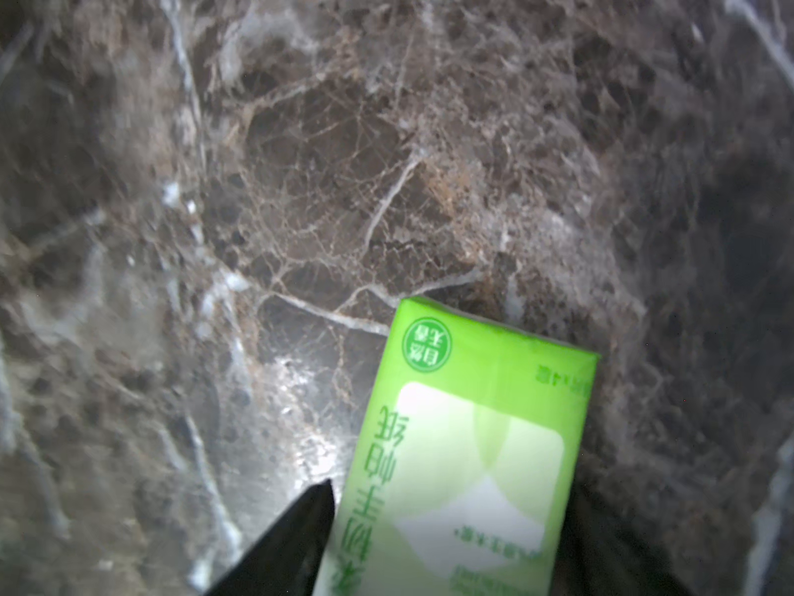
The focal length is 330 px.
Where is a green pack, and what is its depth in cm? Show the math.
Location: (450, 516)
Edges: (357, 443), (566, 505)
Size in pixels = √((566 − 357)² + (505 − 443)²) = 218 px
Real size ≈ 4.9 cm
Depth = focal length × real size ÷ size in pixels = 330 × 4.9 ÷ 218 = 7.4 cm
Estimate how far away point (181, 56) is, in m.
0.134
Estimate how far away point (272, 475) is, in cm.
10.9
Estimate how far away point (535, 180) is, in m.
0.110
